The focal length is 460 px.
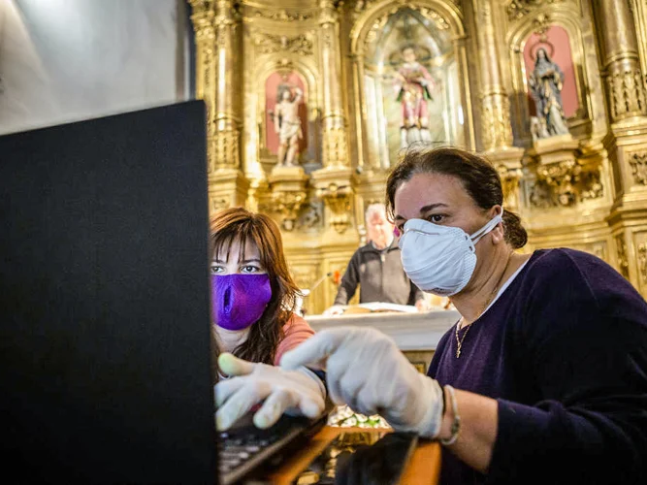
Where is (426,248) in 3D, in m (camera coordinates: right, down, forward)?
(0.29, 0.02, 1.32)

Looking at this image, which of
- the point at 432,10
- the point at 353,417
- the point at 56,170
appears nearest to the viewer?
the point at 56,170

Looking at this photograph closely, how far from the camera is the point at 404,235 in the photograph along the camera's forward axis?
1.36 m

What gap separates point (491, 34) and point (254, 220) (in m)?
6.36

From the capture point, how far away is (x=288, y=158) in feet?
22.2

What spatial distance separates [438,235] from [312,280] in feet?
17.3

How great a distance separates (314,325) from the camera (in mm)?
3509

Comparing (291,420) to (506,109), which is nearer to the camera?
(291,420)

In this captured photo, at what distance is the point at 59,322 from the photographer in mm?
467

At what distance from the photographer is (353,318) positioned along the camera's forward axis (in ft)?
10.8

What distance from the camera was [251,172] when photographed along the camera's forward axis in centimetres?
681

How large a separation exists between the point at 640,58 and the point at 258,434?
7131mm

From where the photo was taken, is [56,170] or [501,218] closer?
[56,170]

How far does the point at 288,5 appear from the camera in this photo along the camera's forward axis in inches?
288

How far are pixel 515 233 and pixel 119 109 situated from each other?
475cm

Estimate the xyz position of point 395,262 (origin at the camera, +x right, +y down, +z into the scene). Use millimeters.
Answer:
(672, 186, 4317)

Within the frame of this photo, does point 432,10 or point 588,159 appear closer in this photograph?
point 588,159

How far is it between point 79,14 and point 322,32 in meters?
3.45

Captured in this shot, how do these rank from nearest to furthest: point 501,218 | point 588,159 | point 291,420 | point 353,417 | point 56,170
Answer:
point 56,170, point 291,420, point 501,218, point 353,417, point 588,159

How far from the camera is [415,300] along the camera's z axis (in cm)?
414

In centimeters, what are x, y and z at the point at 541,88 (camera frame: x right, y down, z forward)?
(297, -209, 624)

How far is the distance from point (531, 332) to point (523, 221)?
5417 mm

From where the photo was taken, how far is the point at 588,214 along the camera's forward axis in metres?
5.81
